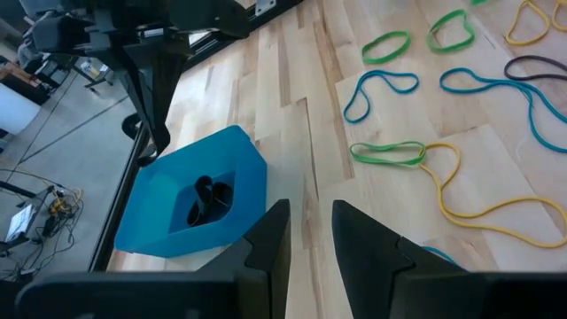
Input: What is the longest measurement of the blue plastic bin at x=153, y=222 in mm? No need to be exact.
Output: 202 millimetres
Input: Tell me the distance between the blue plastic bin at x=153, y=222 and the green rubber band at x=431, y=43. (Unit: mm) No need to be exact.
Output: 428 millimetres
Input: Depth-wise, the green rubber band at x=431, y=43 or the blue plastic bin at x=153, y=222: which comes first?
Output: the green rubber band
